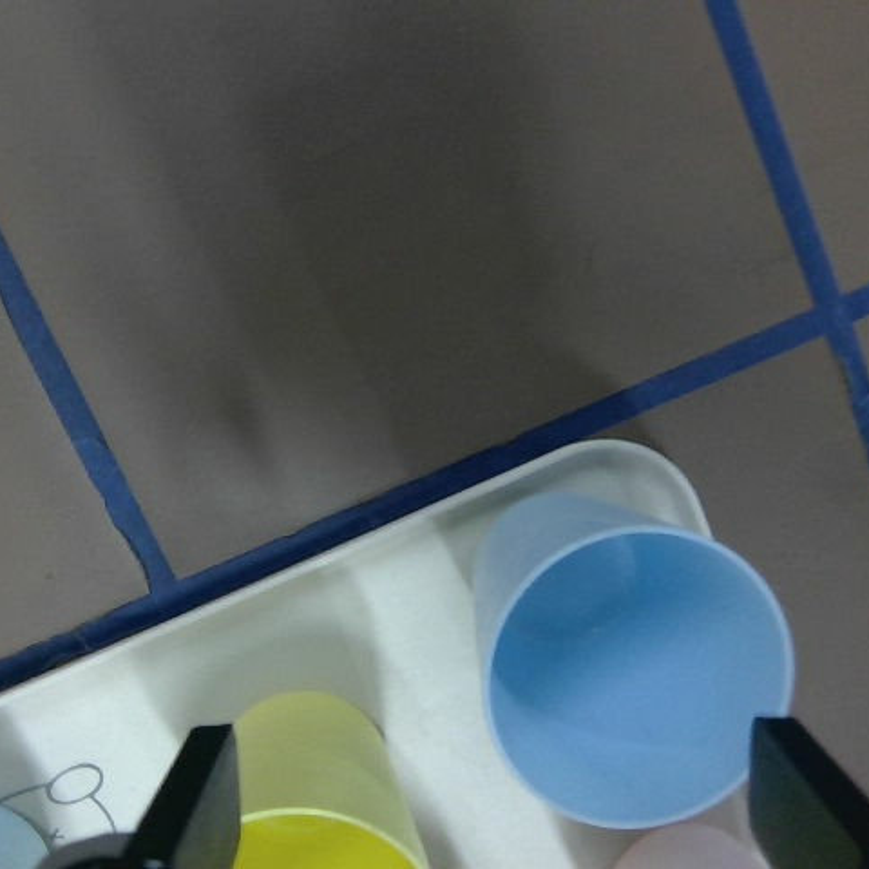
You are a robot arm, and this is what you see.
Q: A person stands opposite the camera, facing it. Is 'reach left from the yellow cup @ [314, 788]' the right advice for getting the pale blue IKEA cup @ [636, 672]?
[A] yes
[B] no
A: [A] yes
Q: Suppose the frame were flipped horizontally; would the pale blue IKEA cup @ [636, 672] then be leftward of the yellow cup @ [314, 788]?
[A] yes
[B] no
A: [A] yes
